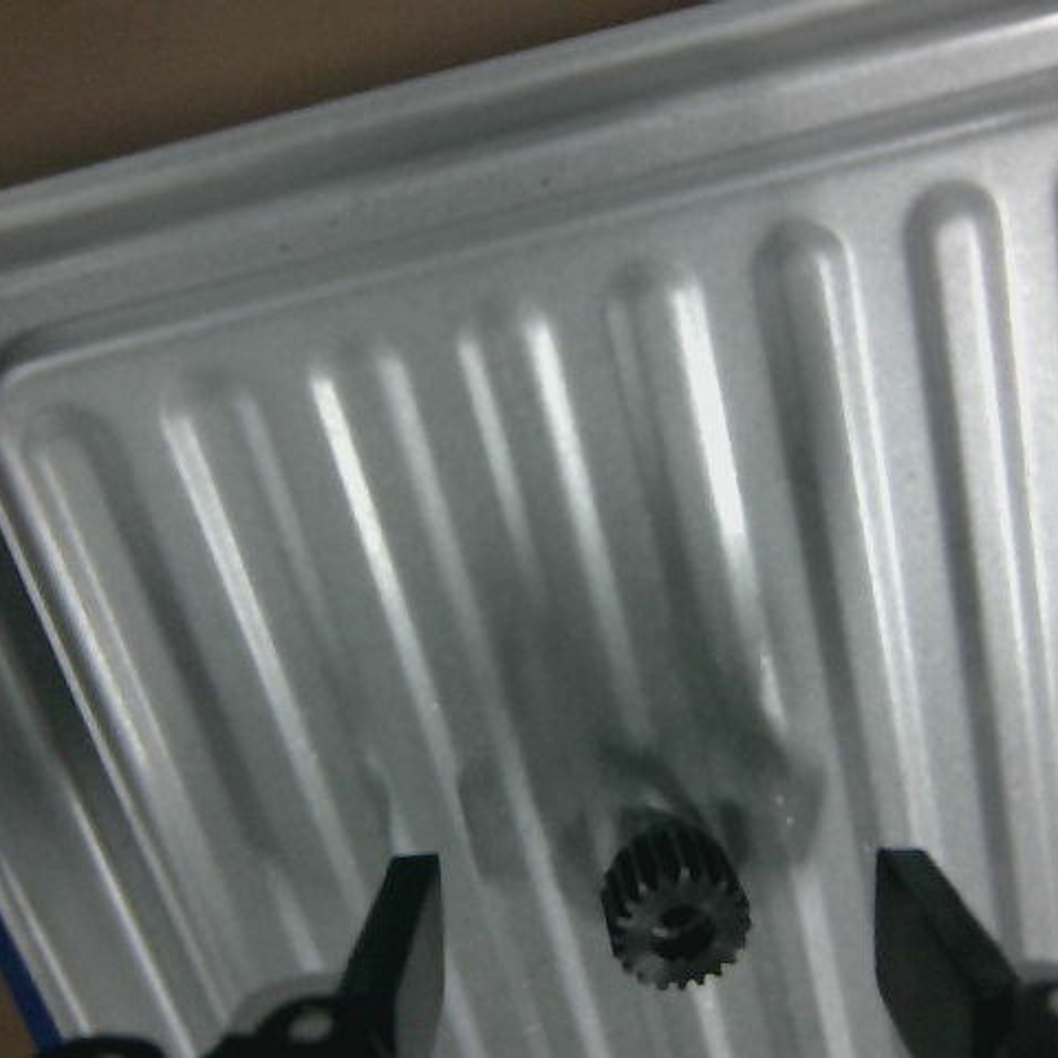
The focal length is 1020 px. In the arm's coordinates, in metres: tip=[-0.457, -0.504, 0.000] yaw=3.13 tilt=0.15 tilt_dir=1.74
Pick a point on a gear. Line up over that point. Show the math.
Gear: pixel (675, 902)
Going straight down, the gripper lands at: (657, 905)
Offset right in the image ≈ 0.002 m
Offset up in the image ≈ 0.004 m
Image right, in the arm's axes = (cos(yaw), sin(yaw)) = (cos(3.13), sin(3.13)) = (-1.000, 0.012)
Image up, in the arm's axes = (-sin(yaw), cos(yaw)) = (-0.012, -1.000)
Move = offset right * image right + offset up * image up = 0.002 * (-1.000, 0.012) + 0.004 * (-0.012, -1.000) = (-0.002, -0.004) m
Goal = tip + move = (-0.457, -0.504) + (-0.002, -0.004) = (-0.459, -0.508) m
Distance to move = sqrt((-0.002)^2 + (-0.004)^2) = 0.004 m
Lined up to begin with (within 0.02 m)? 0.004 < 0.02, so yes
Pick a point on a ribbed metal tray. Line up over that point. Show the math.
Ribbed metal tray: pixel (699, 408)
Going straight down, the gripper lands at: (657, 905)
Offset right in the image ≈ 0.005 m
Offset up in the image ≈ 0.078 m
Image right, in the arm's axes = (cos(yaw), sin(yaw)) = (cos(3.13), sin(3.13)) = (-1.000, 0.012)
Image up, in the arm's axes = (-sin(yaw), cos(yaw)) = (-0.012, -1.000)
Move = offset right * image right + offset up * image up = 0.005 * (-1.000, 0.012) + 0.078 * (-0.012, -1.000) = (-0.006, -0.078) m
Goal = tip + move = (-0.457, -0.504) + (-0.006, -0.078) = (-0.463, -0.582) m
Distance to move = sqrt((-0.006)^2 + (-0.078)^2) = 0.078 m
Lined up to begin with (within 0.02 m)? 0.078 >= 0.02, so no
